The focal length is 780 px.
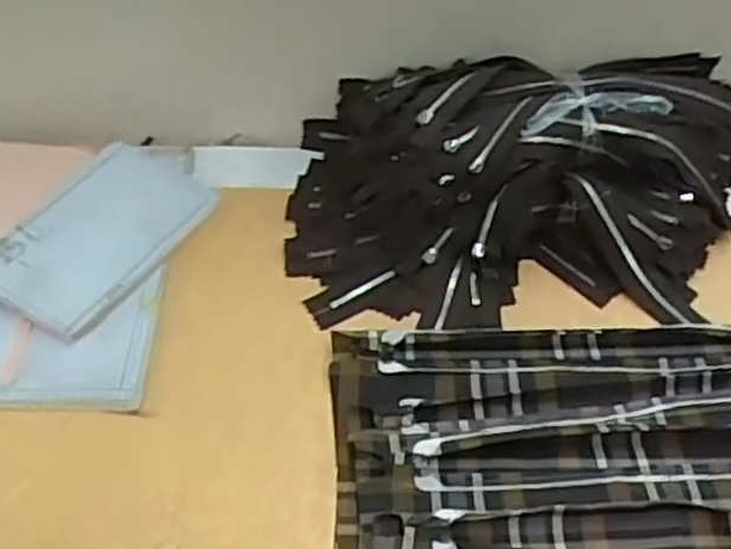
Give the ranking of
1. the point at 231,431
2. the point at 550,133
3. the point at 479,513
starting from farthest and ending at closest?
the point at 550,133
the point at 231,431
the point at 479,513

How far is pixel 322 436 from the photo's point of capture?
53.6cm

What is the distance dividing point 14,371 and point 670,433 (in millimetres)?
452

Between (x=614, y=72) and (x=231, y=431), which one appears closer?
(x=231, y=431)

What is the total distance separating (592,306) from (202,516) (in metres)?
0.324

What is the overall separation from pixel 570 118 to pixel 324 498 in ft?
1.097

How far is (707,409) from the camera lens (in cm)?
53.5

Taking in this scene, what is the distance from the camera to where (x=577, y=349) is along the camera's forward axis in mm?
570

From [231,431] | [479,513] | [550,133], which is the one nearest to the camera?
[479,513]

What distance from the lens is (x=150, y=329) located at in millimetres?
589

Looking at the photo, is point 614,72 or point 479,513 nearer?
point 479,513

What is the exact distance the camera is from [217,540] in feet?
1.593

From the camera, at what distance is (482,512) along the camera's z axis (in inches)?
18.75

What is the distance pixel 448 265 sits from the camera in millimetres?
619

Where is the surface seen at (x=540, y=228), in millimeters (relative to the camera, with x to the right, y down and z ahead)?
(141, -37, 627)

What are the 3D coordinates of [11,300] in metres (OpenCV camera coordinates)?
(-0.261, 0.019, 0.585)

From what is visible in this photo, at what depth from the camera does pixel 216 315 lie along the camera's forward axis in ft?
1.936

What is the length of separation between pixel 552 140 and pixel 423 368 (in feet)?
0.655

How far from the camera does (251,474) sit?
517 millimetres

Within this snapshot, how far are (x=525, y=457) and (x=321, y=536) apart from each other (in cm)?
14.2

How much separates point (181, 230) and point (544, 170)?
292 millimetres

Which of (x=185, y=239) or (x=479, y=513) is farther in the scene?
(x=185, y=239)

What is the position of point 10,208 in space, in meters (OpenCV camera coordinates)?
(-0.285, -0.053, 0.638)
